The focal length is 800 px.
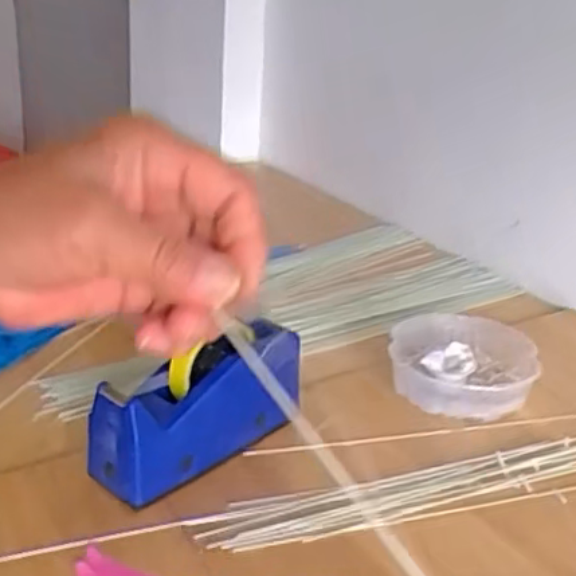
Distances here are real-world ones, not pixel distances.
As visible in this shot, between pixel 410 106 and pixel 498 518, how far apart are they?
1.776 ft

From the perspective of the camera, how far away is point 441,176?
1193 millimetres

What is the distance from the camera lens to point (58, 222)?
9.93 inches

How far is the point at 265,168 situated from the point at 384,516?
656mm

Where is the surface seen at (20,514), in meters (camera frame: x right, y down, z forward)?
(-0.225, 0.191, 0.665)

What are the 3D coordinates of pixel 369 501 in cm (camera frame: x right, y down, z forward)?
(6.8, 17.8, 66.4)

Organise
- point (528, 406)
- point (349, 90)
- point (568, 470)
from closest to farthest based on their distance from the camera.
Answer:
point (568, 470), point (528, 406), point (349, 90)

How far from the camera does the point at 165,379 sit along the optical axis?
675 millimetres

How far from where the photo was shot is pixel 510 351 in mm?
864

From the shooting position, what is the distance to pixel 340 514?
650 millimetres

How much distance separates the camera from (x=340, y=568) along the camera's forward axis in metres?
0.601

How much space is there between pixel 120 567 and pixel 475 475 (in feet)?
1.038

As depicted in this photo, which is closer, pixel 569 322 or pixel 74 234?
pixel 74 234

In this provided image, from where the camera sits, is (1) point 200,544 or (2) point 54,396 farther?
(2) point 54,396

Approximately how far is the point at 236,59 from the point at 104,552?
0.491 metres

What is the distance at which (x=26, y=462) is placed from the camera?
28.13 inches

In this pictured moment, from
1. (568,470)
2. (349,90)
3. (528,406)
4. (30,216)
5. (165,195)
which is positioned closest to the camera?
(30,216)

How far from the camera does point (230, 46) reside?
0.781m

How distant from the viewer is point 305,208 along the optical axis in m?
1.248

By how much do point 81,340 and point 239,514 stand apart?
0.382 metres

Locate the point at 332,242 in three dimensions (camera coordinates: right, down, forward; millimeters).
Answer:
(70, -72, 1255)

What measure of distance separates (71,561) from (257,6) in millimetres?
457
